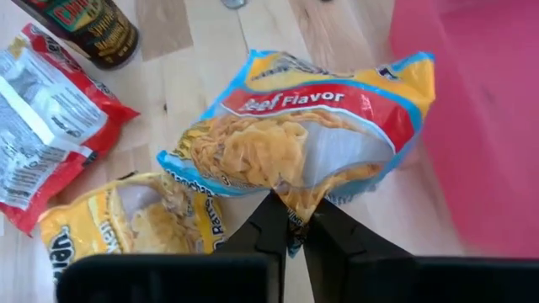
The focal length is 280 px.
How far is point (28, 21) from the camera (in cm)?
26.7
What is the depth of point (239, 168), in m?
0.102
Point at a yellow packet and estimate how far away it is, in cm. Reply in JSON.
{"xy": [141, 215], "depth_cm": 16.1}
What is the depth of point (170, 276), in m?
0.035
